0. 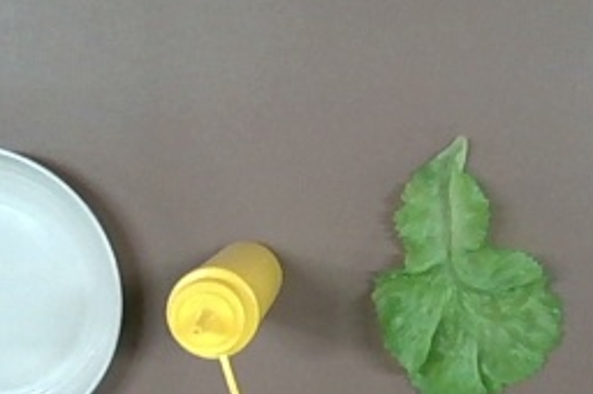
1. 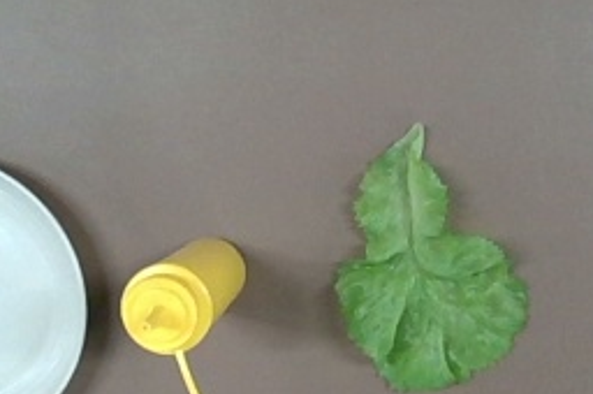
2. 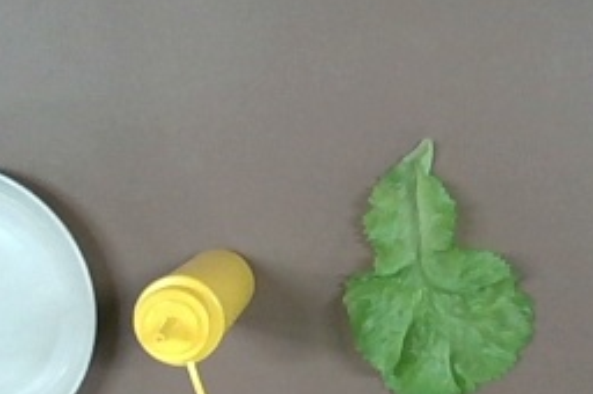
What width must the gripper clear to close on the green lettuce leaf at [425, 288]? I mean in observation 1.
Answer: 9.6 centimetres
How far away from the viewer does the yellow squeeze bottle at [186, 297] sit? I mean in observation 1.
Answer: 44.6 centimetres
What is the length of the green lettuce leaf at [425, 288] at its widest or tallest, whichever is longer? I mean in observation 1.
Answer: 14.4 centimetres
